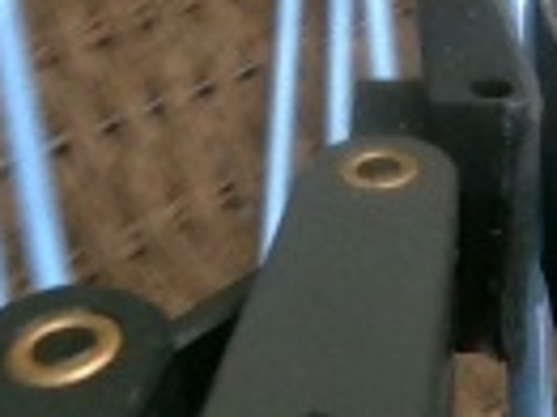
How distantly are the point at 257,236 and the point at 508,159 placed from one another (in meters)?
0.131

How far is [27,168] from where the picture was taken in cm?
20.9

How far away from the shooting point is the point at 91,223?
0.208 metres

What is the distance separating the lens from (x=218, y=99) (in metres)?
0.224

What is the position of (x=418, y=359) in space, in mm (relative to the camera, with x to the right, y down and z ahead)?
(9, 10, 60)

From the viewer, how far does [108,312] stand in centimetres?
7.1

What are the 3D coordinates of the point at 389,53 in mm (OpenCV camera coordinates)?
(29, -41, 239)

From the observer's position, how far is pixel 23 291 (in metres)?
0.202

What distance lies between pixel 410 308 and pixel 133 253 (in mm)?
148

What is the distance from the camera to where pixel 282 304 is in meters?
0.066

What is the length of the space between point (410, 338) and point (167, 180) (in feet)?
0.515

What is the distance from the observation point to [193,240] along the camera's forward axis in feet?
0.694

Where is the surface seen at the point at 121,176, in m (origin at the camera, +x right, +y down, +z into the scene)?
(-0.033, -0.007, 0.213)

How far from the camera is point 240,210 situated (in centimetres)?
21.6

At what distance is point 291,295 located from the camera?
67mm
